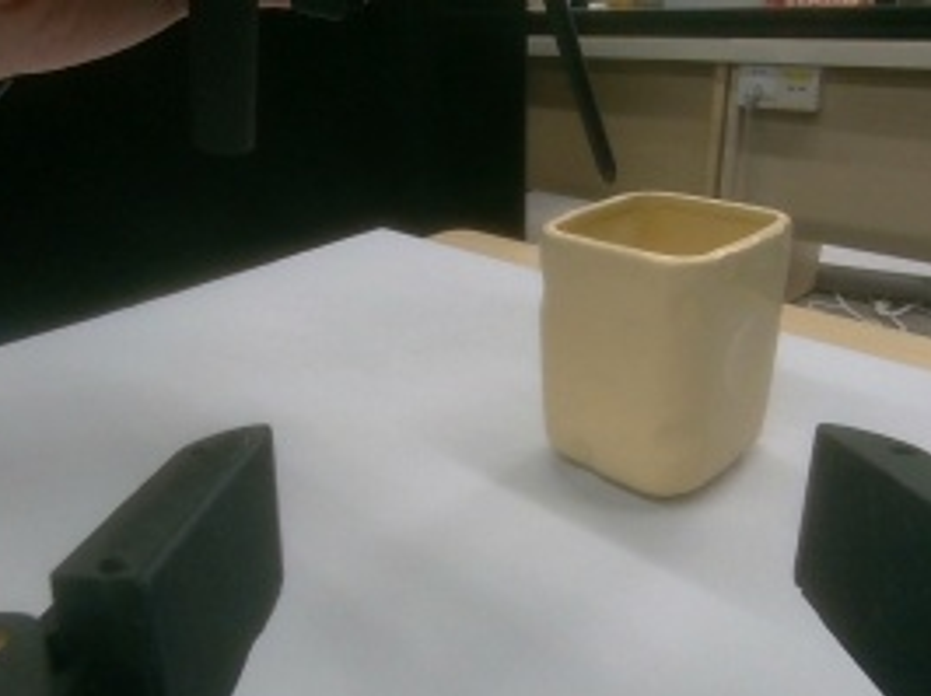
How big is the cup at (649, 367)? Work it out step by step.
Physical size ~ 13.8 cm
Edge pixels: (634, 491), (671, 193)
Size in pixels = sqrt((671 - 634)**2 + (491 - 193)**2) = 300 px
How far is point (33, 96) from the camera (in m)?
0.712
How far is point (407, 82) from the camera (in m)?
1.037
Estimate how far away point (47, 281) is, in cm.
77.6
